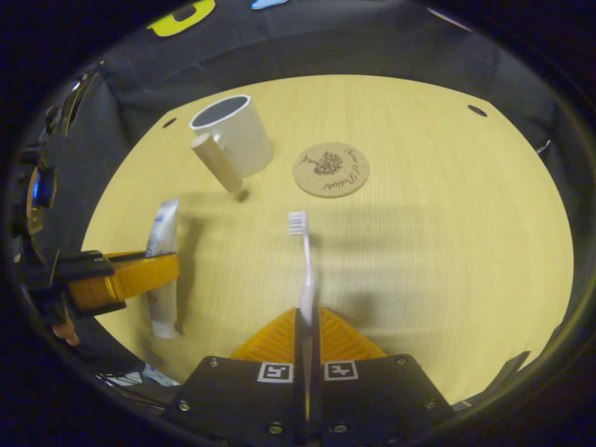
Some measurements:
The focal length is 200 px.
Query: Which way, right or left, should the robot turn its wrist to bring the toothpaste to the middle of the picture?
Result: left
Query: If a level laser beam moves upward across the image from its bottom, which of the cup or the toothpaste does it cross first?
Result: the toothpaste
